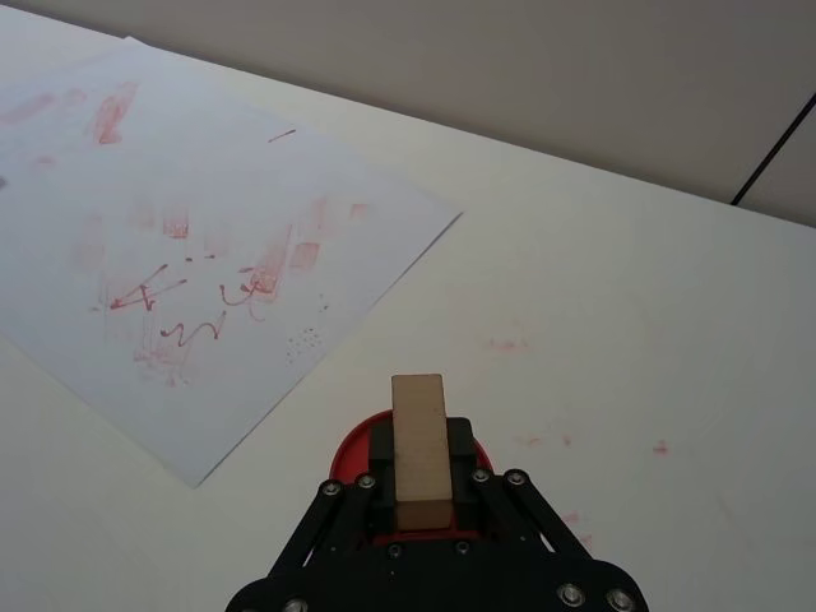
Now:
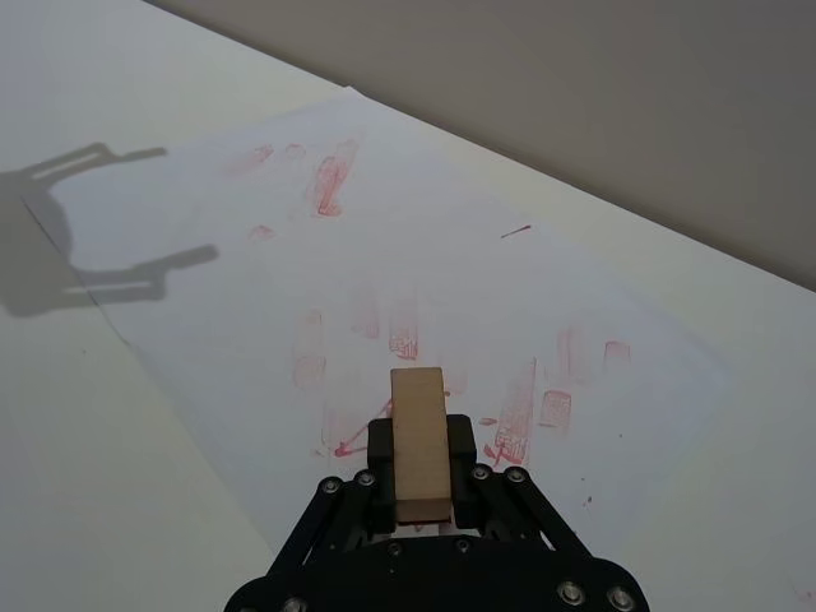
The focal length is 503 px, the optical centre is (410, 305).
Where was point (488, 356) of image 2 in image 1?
[250, 226]
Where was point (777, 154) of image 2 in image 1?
[482, 43]
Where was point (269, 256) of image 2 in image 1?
[53, 180]
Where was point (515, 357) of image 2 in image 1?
[273, 224]
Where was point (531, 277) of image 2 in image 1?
[291, 166]
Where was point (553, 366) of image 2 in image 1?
[305, 226]
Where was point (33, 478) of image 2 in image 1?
out of view
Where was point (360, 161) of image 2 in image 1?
[139, 97]
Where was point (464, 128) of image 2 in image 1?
[246, 64]
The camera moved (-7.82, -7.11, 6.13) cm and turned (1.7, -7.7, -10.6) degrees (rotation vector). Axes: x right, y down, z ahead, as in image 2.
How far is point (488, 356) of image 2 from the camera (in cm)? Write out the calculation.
In image 1: (250, 226)
Lens distortion: small
With the camera's turn undone = (250, 226) rotated by (-1.7, 7.7, 10.6) degrees = (337, 222)
Parallax in x = 337 - 488 = -151 px
Pixels from centre = 337 - 410 = -73 px
Depth = (focal length * move right - pixels from centre * move ahead) / parallax = (503 * (-7.82) - (-73) * 6.13) / (-151) = (-3933.46 - (-447.49)) / (-151) = -3485.97 / (-151) = 23.1 cm
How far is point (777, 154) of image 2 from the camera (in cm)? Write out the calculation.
In image 1: (482, 43)
Lens distortion: small
With the camera's turn undone = (482, 43) rotated by (-1.7, 7.7, 10.6) degrees = (598, 77)
Parallax in x = 598 - 777 = -179 px
Pixels from centre = 598 - 410 = 188 px
Depth = (focal length * move right - pixels from centre * move ahead) / parallax = (503 * (-7.82) - 188 * 6.13) / (-179) = (-3933.46 - 1152.44) / (-179) = -5085.9 / (-179) = 28.4 cm
